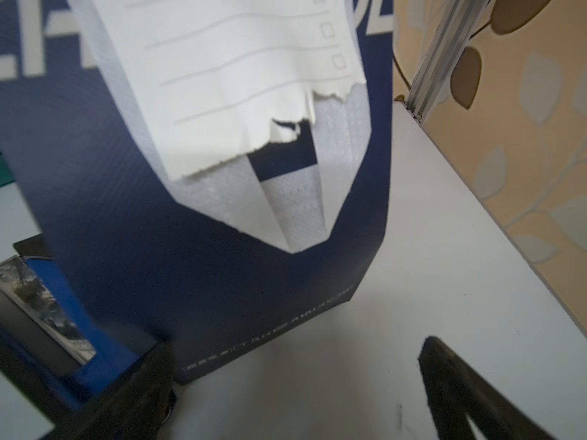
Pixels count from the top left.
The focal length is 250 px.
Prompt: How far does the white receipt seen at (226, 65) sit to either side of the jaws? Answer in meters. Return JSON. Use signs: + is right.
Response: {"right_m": -0.019}

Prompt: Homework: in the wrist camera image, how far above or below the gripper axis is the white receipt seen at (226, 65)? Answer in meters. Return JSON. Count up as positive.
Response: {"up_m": 0.092}

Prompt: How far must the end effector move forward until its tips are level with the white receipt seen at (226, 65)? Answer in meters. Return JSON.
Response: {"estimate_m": 0.014}

